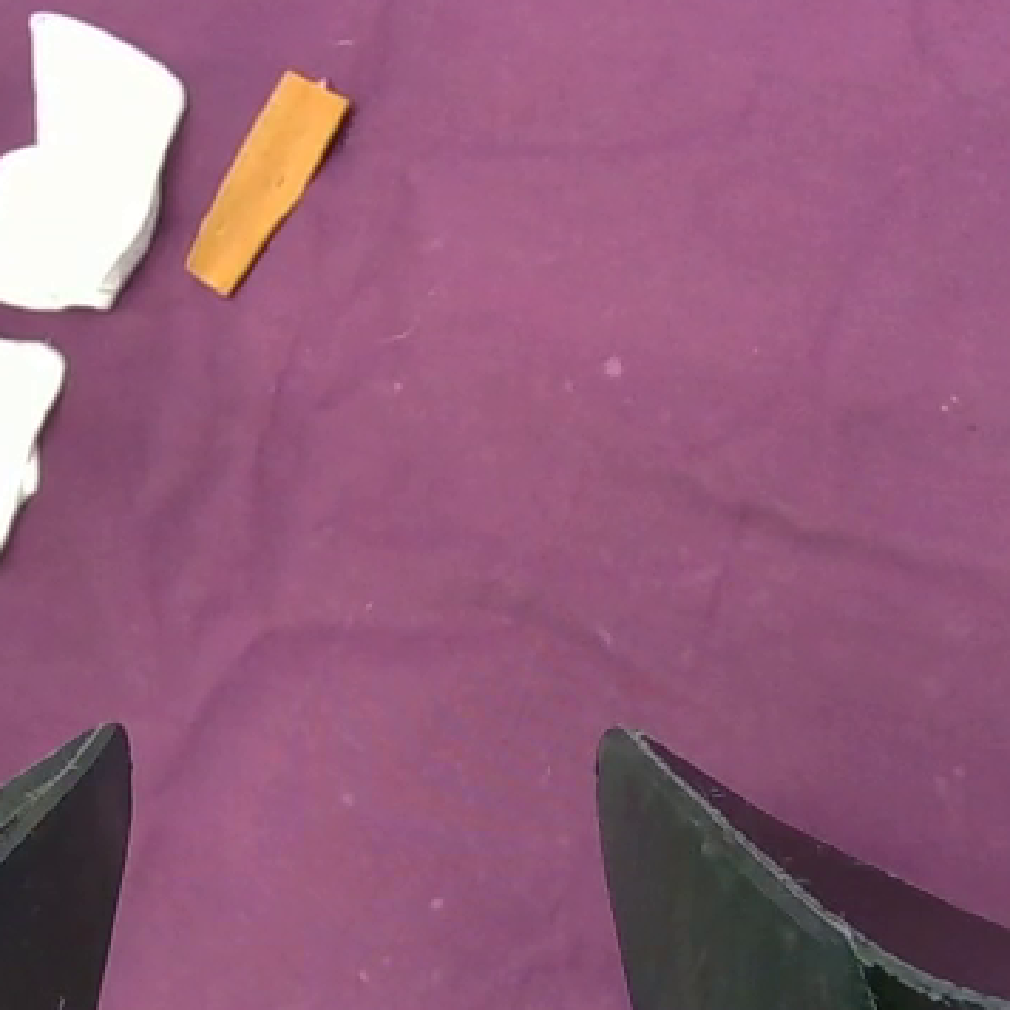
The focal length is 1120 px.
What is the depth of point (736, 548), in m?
0.221
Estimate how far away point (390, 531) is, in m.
0.261
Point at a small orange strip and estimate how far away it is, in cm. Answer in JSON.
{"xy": [296, 129], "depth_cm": 28.2}
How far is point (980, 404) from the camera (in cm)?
20.2
